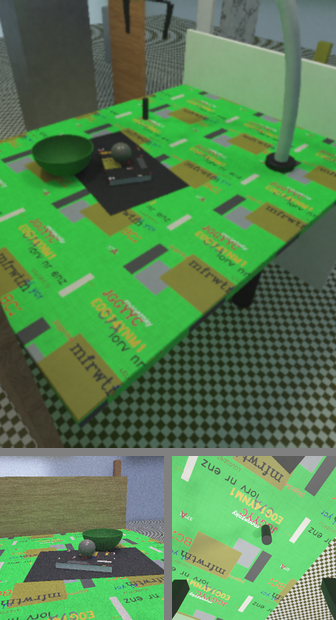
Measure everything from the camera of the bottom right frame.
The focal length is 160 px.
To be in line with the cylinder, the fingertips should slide 0.8 cm to the right.
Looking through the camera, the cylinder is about 34.1 cm away.
